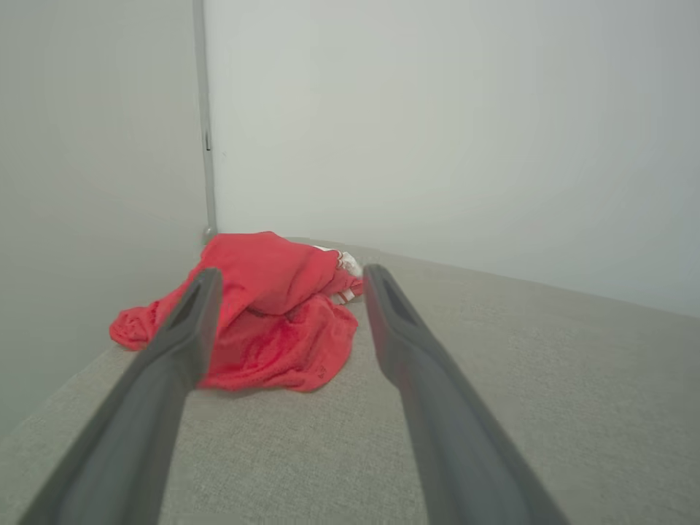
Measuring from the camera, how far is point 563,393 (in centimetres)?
32.0

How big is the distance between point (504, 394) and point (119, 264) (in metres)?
0.654

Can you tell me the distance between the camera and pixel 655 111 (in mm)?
571

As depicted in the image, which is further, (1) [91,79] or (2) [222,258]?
(1) [91,79]

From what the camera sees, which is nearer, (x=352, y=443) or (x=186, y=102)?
(x=352, y=443)

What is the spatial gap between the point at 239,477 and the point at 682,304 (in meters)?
0.788

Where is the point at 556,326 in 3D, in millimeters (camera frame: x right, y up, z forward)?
(227, -70, 418)

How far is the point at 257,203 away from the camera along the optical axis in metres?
0.835

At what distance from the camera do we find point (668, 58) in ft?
1.780

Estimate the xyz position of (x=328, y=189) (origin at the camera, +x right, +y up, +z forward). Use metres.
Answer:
(-0.048, 0.161, 0.771)

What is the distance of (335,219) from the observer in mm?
794

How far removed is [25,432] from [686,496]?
0.486 metres

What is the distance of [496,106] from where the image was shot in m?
0.628

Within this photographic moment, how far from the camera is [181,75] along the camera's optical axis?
2.212ft

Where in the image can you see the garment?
(274, 321)

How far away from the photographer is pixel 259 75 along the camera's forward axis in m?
0.716

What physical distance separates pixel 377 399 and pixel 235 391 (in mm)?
117

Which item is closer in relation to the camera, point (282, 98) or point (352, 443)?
point (352, 443)
